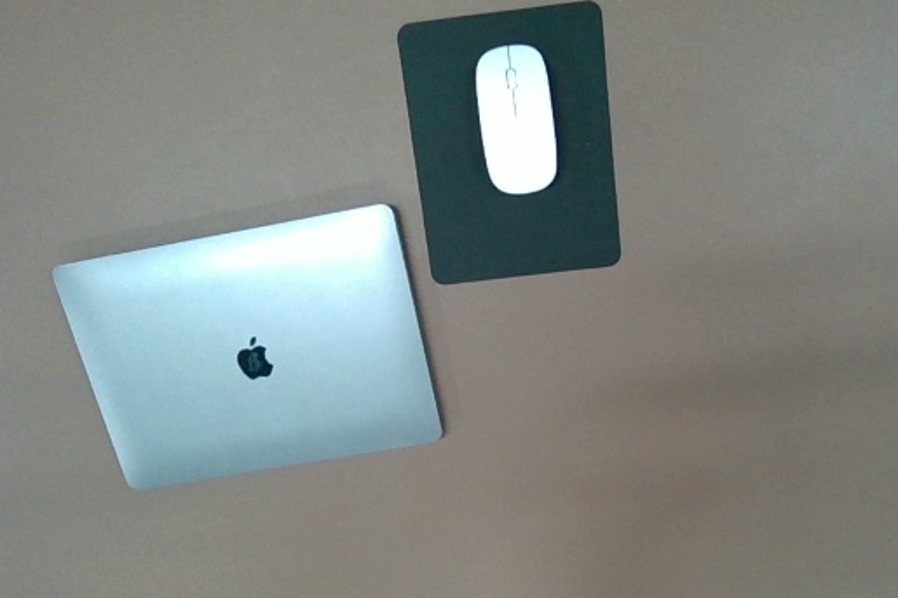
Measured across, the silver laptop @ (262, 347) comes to 21.3 centimeters.
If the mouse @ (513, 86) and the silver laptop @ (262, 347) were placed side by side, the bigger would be the silver laptop.
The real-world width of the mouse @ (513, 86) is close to 5.9 centimeters.
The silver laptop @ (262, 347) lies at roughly 59.7 centimeters from the camera.
